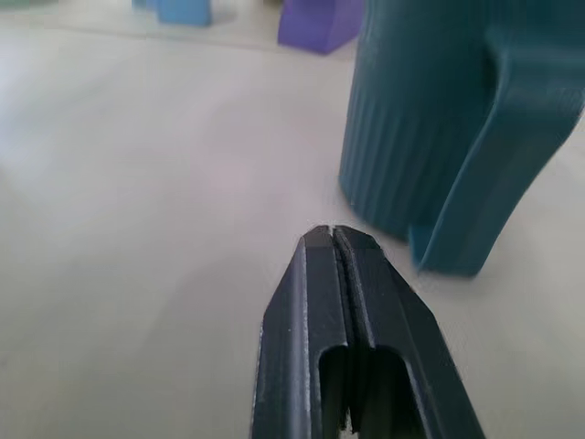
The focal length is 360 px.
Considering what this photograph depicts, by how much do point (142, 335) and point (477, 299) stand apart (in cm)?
11.9

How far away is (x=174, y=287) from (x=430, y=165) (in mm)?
102

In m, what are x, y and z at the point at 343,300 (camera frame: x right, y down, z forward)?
(0.010, 0.014, 0.064)

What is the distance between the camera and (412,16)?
0.107 meters

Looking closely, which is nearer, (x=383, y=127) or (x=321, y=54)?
(x=383, y=127)

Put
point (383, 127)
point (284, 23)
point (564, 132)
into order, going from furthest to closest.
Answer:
point (284, 23)
point (383, 127)
point (564, 132)

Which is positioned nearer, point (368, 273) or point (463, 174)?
point (368, 273)

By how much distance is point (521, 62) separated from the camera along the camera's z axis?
94 mm

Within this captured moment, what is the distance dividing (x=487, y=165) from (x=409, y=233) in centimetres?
4.7

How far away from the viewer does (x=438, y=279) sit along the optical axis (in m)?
0.137

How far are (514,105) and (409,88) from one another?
3.3 centimetres

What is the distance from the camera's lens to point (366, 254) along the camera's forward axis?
2.90 inches

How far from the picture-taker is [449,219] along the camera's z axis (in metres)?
0.121

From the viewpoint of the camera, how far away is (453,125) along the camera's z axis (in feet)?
0.375

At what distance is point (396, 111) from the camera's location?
0.124 meters

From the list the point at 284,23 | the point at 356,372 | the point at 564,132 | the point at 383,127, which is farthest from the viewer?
the point at 284,23

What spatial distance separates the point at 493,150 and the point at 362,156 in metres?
0.054

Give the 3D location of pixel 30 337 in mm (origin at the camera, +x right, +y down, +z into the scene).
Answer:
(-86, 40, 119)

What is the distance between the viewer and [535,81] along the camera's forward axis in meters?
0.093

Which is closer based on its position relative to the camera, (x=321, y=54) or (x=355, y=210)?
(x=355, y=210)

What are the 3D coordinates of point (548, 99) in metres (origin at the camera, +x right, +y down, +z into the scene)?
(0.068, -0.031, 0.093)

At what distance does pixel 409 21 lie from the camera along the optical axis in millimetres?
108

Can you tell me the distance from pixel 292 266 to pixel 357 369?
0.023 m
